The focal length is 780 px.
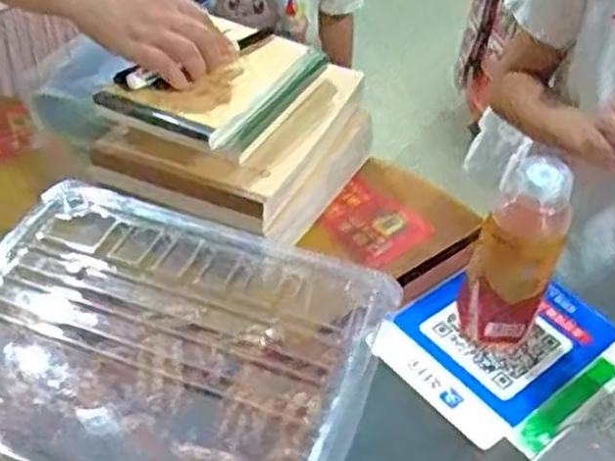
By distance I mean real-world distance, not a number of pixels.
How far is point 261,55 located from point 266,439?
0.390 metres

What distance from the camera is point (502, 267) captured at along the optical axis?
674 mm

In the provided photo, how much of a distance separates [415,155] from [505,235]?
71.14 inches

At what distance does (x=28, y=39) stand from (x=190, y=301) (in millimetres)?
625

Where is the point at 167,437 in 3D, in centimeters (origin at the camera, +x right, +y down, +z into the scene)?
(-10.4, 15.4, 57.4)

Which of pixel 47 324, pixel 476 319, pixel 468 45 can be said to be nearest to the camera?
pixel 47 324

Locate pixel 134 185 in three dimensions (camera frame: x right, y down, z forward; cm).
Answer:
(-16.2, -4.2, 72.3)

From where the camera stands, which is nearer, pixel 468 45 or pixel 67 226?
pixel 67 226

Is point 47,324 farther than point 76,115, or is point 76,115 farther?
point 76,115

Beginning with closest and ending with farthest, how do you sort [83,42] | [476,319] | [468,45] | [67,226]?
[67,226], [476,319], [83,42], [468,45]

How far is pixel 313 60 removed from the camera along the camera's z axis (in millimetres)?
796

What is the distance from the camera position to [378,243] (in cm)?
83.8

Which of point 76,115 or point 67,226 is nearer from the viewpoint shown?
point 67,226

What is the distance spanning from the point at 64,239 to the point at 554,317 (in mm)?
467

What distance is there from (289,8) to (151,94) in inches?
21.67

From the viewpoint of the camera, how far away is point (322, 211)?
853mm

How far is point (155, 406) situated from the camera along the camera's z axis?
0.576 metres

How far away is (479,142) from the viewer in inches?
66.92

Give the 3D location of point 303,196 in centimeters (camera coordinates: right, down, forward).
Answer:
(-0.4, -3.4, 78.7)

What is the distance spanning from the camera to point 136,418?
0.572 m

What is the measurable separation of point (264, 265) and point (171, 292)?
0.076m

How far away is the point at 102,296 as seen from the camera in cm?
59.5

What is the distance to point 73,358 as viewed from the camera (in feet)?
1.855
